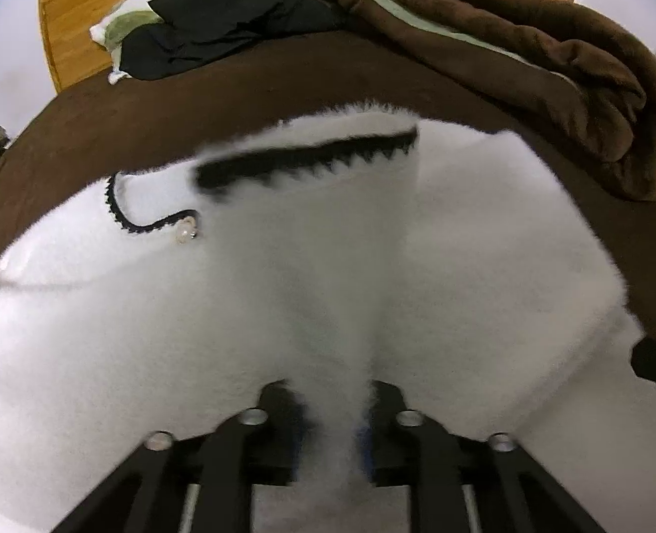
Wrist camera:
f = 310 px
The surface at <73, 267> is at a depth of 17.6 centimeters.
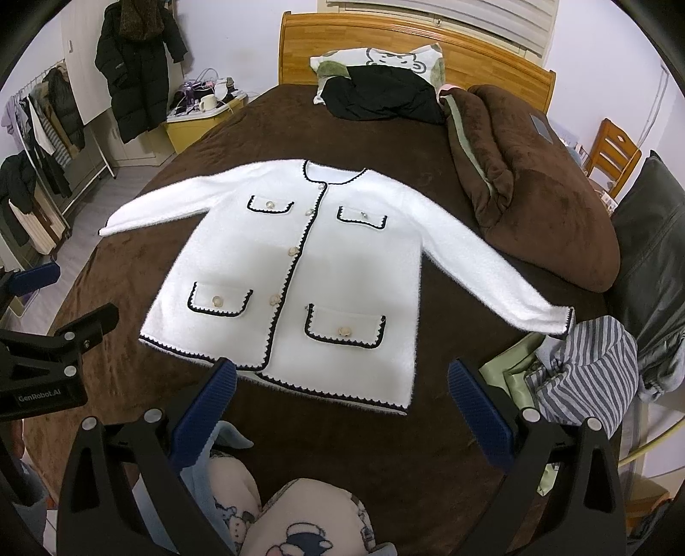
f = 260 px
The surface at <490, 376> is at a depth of 37.7 centimeters.
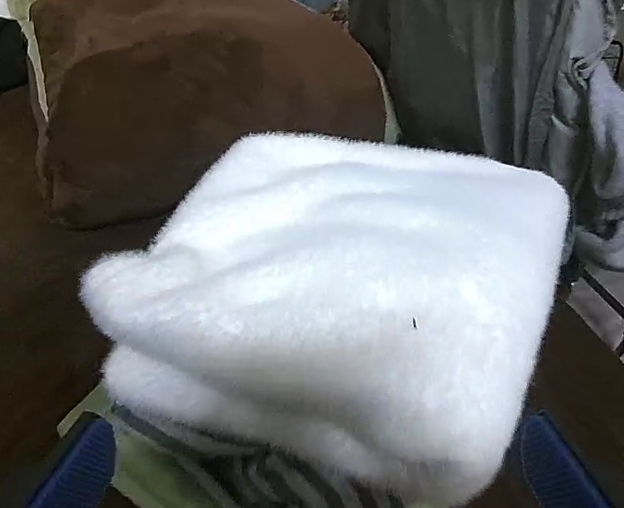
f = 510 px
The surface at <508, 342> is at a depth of 20.6 centimeters.
